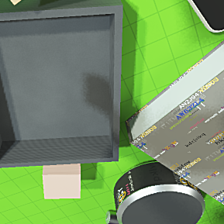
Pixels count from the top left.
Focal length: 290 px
Input: How far is the block at (62, 181) from where the picture was taken? I need it in cm.
Output: about 25.9 centimeters
Input: Depth reading at the can at (157, 202)? I need it in cm.
Output: about 28.6 centimeters
Input: Which of pixel (91, 5) or pixel (196, 5) is the shorter distance from the camera?
Output: pixel (91, 5)
Input: delta depth pixel (87, 74) vs pixel (15, 12)? I need it in cm.
Output: about 6.5 centimeters
Input: quick q: the tray at (43, 76) under 10 centimeters from the cam? True or false?
Output: false
Input: In three-dimensional space, how far apart are the tray at (43, 76) and the block at (62, 181)? I need it in cm.
Output: about 9.5 centimeters
Input: How far back from the lens is pixel (160, 33)? I need it in cm.
Output: about 21.7 centimeters
